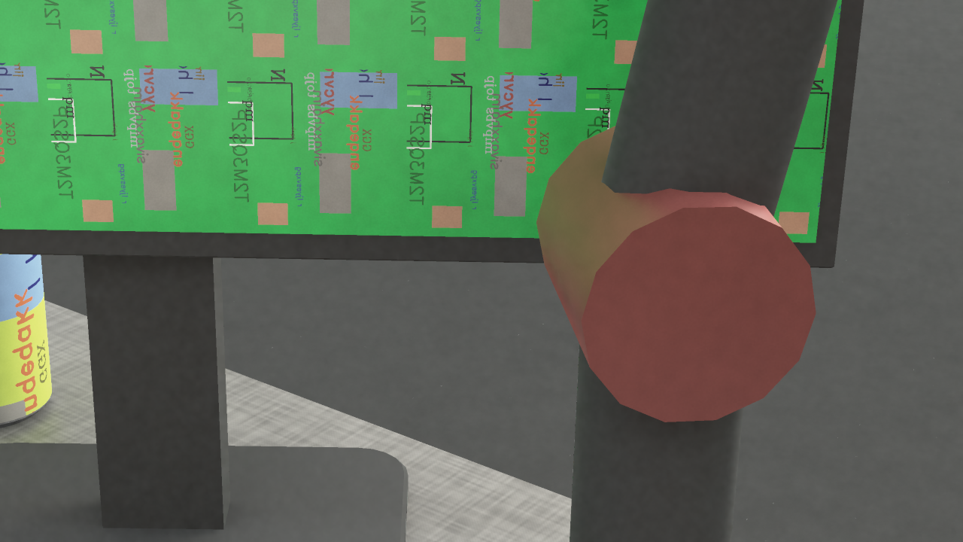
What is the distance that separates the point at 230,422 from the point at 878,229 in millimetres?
2096

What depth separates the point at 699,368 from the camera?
1.926 ft

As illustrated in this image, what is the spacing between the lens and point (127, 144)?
2.365 ft

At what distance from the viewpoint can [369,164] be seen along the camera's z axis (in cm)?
72.6

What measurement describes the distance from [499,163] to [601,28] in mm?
70

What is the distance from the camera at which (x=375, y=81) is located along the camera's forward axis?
71.1cm

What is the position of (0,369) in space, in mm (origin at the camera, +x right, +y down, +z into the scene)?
(-243, 50, 893)

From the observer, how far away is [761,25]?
55.6 centimetres

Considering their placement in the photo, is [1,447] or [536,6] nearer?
[536,6]

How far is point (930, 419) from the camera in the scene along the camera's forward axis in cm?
226.8

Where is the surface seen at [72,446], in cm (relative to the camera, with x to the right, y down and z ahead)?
(-20.1, 8.7, 87.2)

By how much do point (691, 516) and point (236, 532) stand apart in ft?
0.85

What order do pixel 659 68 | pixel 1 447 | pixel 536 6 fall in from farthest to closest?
1. pixel 1 447
2. pixel 536 6
3. pixel 659 68

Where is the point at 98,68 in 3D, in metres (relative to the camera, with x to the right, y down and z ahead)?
(-0.153, -0.081, 0.708)

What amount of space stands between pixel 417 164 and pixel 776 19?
0.692 ft

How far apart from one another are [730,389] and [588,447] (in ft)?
0.21

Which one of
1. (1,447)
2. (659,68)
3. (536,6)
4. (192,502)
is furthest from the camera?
(1,447)

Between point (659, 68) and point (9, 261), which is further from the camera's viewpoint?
point (9, 261)

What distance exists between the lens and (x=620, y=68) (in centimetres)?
71.0

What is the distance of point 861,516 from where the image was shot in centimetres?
204.6

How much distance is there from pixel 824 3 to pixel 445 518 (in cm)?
36.5

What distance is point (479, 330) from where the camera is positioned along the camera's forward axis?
2.48 metres

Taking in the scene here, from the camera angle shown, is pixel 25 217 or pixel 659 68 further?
pixel 25 217
